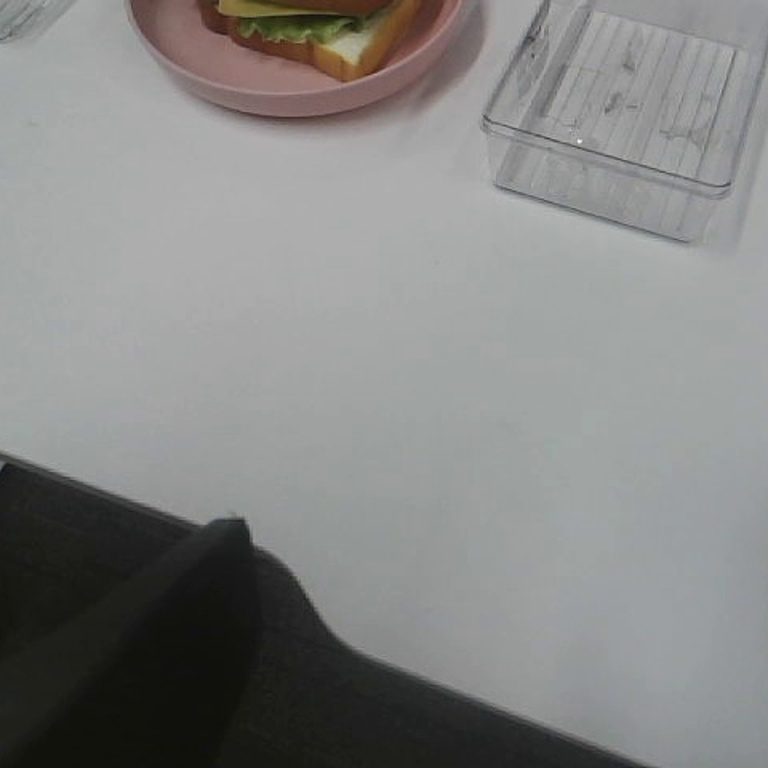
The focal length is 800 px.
Give the horizontal offset in the image from the fingertips to the plate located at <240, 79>. I need it in inches. Just the number. Count left as positive.
5.6

In the wrist camera, up or down from the end effector centerline, how far is the bread slice located at <354, 55> in inches? Just the number. Use signs: + is down.
-2.7

From the fingertips, how far forward (along the gripper axis) is the plate in inches? Just the number.
15.3

How much further along its pointing direction must the tool tip go to reach the level of the bread slice located at <354, 55> in inches? Just the number.
15.3

How far do I need to slide sideways to line up with the bread slice located at <354, 55> in inches? Just the number. Positive means left.
3.1

